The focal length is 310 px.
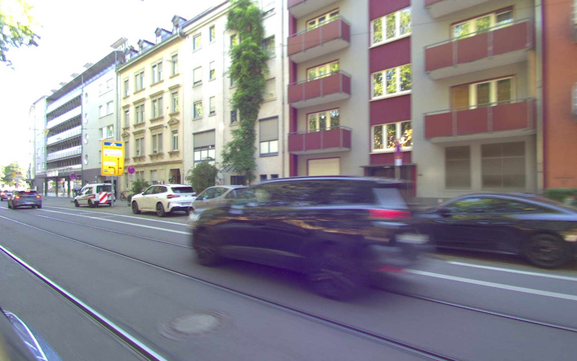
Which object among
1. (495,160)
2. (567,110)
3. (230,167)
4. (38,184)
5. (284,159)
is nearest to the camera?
(567,110)

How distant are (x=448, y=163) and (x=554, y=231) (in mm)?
8356

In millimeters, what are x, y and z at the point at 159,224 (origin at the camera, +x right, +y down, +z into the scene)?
(-5313, 1752, 12734)

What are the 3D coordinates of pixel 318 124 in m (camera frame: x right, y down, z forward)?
(1.79, -3.25, 18.66)

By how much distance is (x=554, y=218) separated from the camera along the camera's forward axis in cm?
610

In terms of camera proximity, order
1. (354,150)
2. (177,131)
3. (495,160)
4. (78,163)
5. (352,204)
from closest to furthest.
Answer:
1. (352,204)
2. (495,160)
3. (354,150)
4. (177,131)
5. (78,163)

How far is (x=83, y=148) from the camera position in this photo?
1686 inches

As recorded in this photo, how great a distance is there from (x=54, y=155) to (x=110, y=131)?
2348 centimetres

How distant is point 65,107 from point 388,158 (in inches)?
2200

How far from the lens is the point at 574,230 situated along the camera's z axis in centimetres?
598

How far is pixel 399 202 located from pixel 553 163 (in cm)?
1132

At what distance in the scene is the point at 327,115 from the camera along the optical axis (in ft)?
59.7

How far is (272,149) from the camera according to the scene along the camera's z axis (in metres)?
20.3

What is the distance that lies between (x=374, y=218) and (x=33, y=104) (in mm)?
77391

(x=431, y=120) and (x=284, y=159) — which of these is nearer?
(x=431, y=120)

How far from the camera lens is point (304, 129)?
19.2m

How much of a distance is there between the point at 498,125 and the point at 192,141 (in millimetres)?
21227

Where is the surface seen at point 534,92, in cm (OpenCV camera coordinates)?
(886, -309, 1148)

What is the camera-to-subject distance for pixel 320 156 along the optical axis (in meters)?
18.4

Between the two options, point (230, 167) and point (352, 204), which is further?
point (230, 167)

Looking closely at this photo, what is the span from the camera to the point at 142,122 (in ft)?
104

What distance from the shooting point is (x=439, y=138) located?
1372cm

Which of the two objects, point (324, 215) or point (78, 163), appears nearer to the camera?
point (324, 215)
